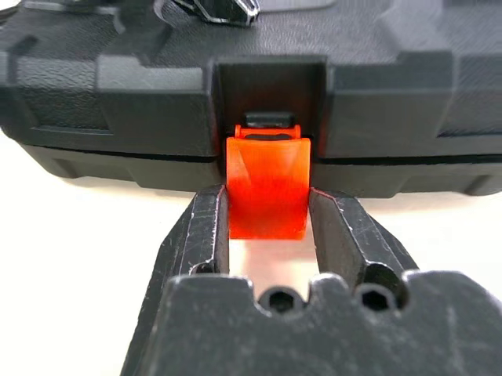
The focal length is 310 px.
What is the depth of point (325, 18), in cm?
11.8
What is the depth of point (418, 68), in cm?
9.3
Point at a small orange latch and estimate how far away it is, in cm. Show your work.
Pixel: (267, 186)
Edges: (268, 128), (268, 239)
Apparent size = 239 - 128 = 111 px
Physical size ≈ 3.9 cm
Depth = focal length × physical size / apparent size = 310 × 3.9 / 111 = 10.9 cm
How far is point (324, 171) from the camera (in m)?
0.115
